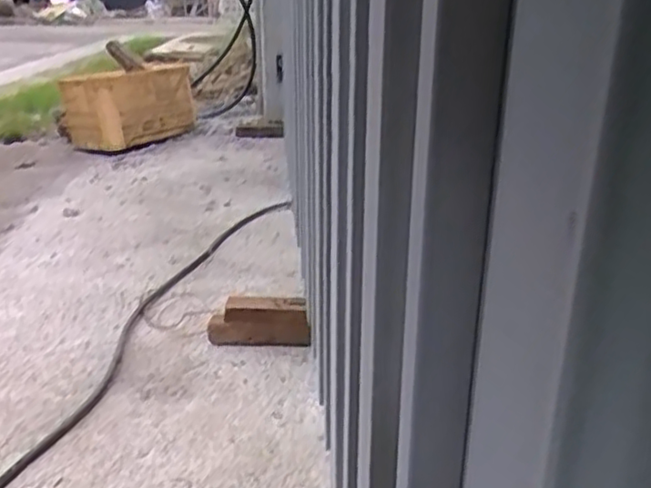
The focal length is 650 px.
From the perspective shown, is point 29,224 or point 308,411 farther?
point 29,224

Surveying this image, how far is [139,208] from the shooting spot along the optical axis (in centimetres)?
216.7

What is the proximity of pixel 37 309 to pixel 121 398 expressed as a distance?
45.5 centimetres

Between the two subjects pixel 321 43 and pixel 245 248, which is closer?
pixel 245 248

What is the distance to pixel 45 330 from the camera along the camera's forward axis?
1.345 m

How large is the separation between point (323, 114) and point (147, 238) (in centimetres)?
84.5

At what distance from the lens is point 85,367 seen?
3.861 ft

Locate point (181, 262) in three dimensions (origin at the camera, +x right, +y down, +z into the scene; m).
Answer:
(-0.358, 0.047, 1.633)

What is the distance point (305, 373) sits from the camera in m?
1.152

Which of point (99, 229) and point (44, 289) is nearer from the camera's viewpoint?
point (44, 289)

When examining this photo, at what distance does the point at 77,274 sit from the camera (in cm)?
158.5

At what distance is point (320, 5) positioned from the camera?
8.371 ft

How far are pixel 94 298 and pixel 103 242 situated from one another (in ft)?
1.273

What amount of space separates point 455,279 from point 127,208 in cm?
205.0

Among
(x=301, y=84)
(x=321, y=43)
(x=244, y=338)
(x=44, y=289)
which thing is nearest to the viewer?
(x=244, y=338)

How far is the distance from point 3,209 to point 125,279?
0.841 meters

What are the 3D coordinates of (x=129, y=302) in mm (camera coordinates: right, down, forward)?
(-429, 129, 1437)

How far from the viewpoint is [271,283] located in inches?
58.83

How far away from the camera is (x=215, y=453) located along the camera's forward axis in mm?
941

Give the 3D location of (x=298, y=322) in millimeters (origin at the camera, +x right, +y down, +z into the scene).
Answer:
(-50, 143, 1184)

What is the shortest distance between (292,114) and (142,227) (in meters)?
1.114

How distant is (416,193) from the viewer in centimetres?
26.2

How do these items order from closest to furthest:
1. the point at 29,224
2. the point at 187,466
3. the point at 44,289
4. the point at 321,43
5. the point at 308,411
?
1. the point at 187,466
2. the point at 308,411
3. the point at 44,289
4. the point at 29,224
5. the point at 321,43
